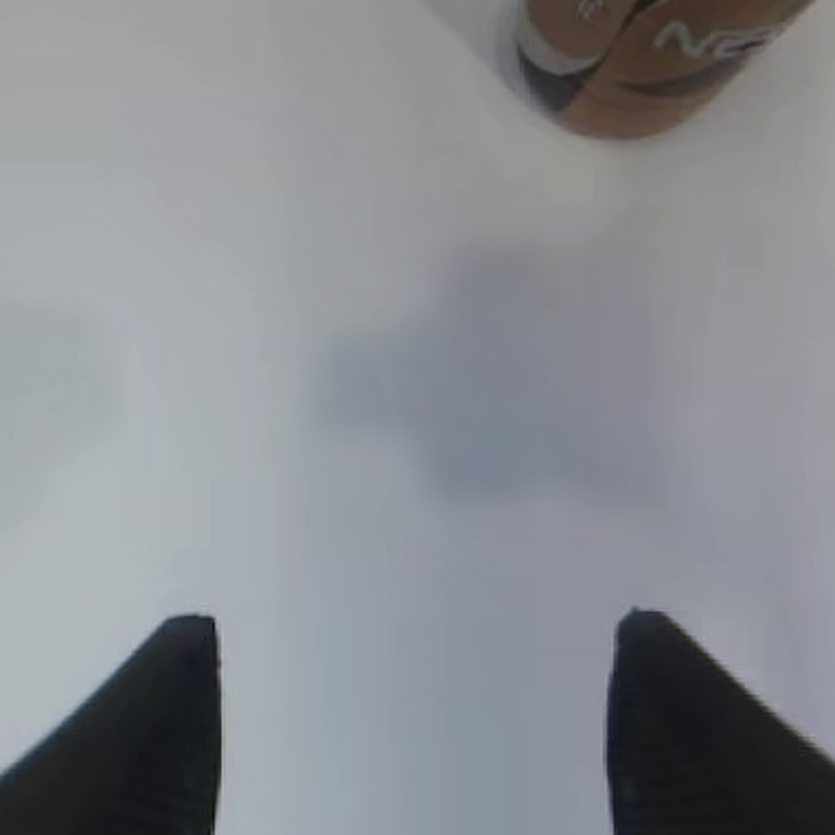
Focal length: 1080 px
1. How far forward along the gripper's pointing direction does the coffee at x=680, y=16 sit relative to the gripper's fingertips?
a: 3.5 inches
b: 5.5 inches
b
2. Do we move right or left to line up with the coffee at x=680, y=16?
a: right
b: left
a
3. Find the gripper-frame vertical offset from the pointing axis to the coffee at x=680, y=16.
a: down 2.7 inches
b: up 2.7 inches
b
